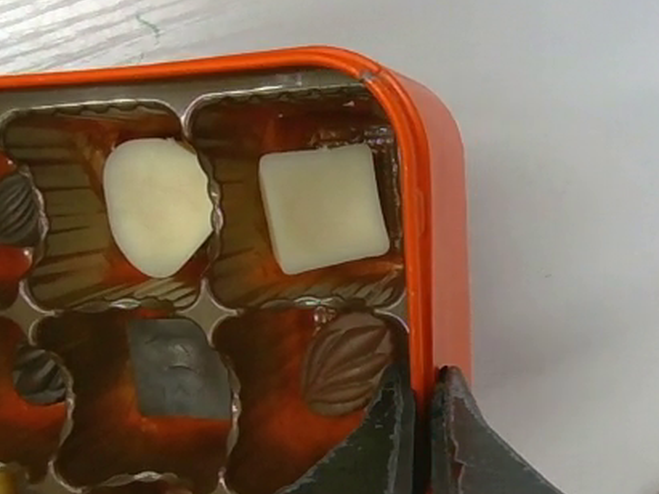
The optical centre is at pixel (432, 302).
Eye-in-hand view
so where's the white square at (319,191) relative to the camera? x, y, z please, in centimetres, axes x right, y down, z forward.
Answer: [-2.5, -2.4, 15.3]
